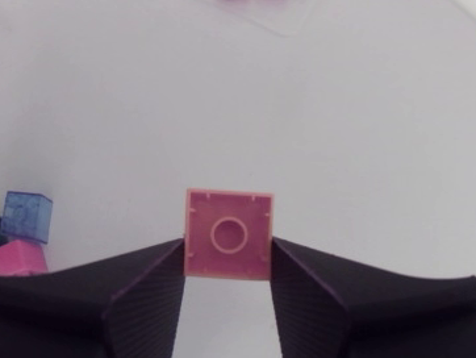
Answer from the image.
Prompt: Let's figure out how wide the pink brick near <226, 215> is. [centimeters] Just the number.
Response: 2.9

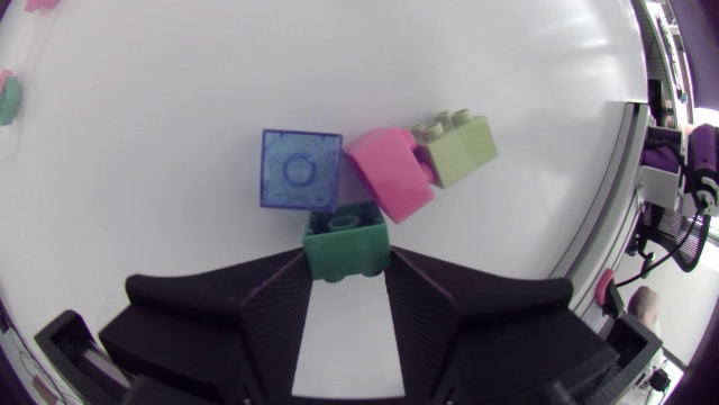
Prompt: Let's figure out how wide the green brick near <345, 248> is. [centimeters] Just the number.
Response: 3.1

